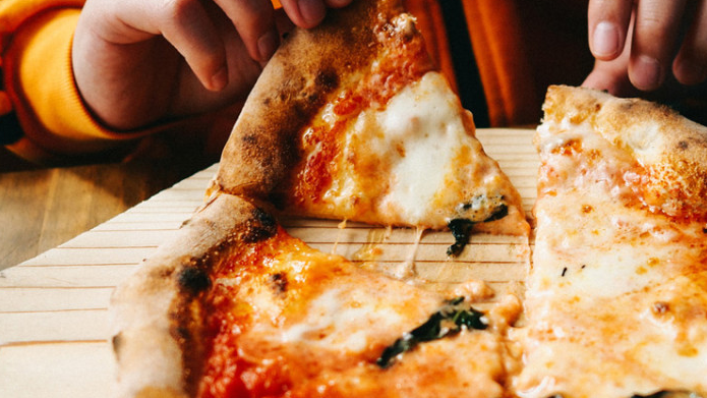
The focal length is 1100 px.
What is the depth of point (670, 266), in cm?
40.3
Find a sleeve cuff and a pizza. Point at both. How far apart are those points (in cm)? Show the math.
Sleeve cuff: at (54, 88), depth ≈ 51.2 cm
Pizza: at (522, 394), depth ≈ 35.8 cm
Offset across the image ≈ 24.7 cm
Depth offset = 51.2 - 35.8 = 15.4 cm
Straight-line distance = sqrt(offset across the image^2 + depth offset^2) = sqrt(24.7^2 + 15.4^2) = 29.1 cm
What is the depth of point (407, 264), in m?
0.43
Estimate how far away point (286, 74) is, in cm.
45.5
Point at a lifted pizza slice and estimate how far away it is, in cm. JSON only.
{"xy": [365, 128], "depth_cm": 45.9}
